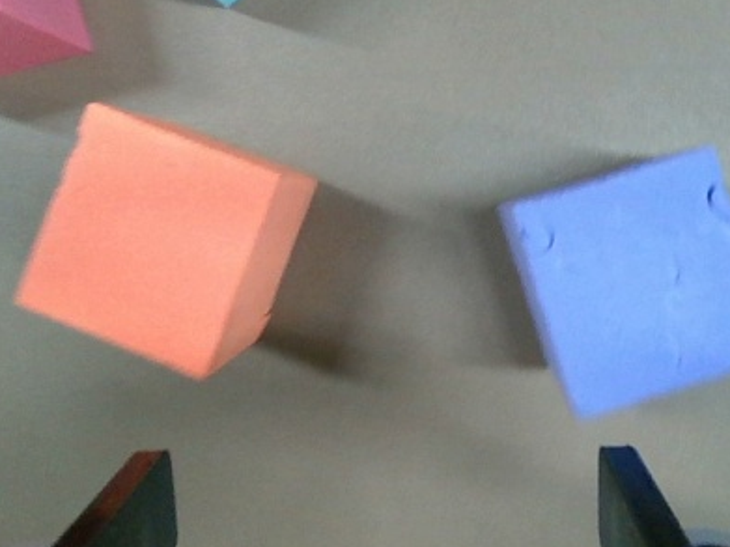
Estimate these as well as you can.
Q1. Would a block dropped immediately to the image-left of the orange block at (167, 236) crowd the space between the orange block at (167, 236) and the purple block at (641, 277)?
A1. no

Q2. From the viewpoint of someone facing the lens, which side is the orange block at (167, 236) on when compared to the purple block at (641, 277), right or left?
A2. right

